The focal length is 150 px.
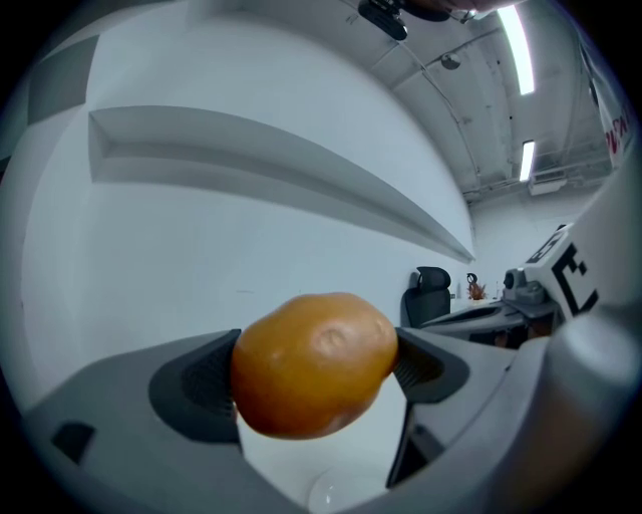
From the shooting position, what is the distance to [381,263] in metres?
0.730

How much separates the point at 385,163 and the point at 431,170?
95.6cm

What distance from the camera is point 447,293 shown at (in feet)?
2.973

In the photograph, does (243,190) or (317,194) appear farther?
(317,194)

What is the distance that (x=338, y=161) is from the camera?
461 mm

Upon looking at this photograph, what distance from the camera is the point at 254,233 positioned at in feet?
1.394

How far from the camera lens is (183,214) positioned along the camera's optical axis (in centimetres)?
31.8

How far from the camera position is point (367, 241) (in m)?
0.691

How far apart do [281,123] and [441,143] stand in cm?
279.2

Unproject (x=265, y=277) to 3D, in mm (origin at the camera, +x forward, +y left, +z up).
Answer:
(430, 167, -62)

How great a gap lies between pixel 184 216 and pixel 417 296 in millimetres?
1131

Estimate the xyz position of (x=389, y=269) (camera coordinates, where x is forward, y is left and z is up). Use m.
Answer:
(0.766, -0.362, -0.070)

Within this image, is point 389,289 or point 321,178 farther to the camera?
point 389,289

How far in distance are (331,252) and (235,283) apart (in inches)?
13.61

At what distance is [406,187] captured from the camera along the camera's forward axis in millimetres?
670

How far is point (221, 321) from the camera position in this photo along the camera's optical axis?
13.73 inches

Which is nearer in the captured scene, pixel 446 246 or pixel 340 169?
pixel 340 169
